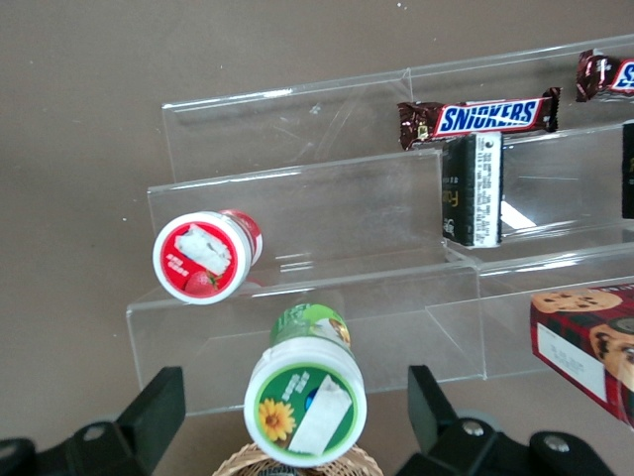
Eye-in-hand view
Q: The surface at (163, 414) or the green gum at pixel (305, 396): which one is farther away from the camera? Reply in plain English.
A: It's the green gum at pixel (305, 396).
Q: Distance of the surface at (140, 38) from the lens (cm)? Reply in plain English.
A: About 37cm.
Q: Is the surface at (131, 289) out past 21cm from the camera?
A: yes
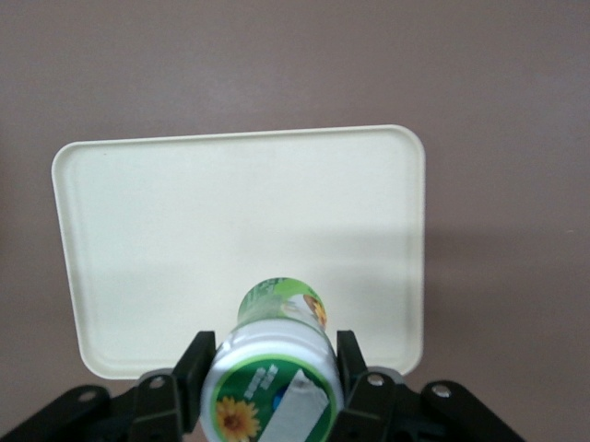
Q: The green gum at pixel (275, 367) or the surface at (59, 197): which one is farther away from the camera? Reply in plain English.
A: It's the surface at (59, 197).
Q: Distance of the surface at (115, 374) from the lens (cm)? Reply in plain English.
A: About 41cm.
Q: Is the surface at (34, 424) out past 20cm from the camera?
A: no
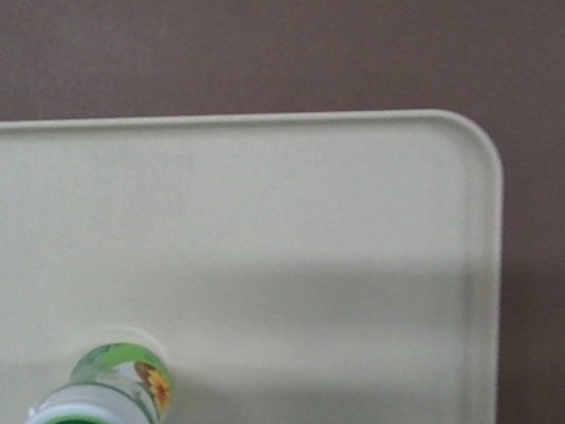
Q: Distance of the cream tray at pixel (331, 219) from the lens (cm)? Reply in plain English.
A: About 31cm.
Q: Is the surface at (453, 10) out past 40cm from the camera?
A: no
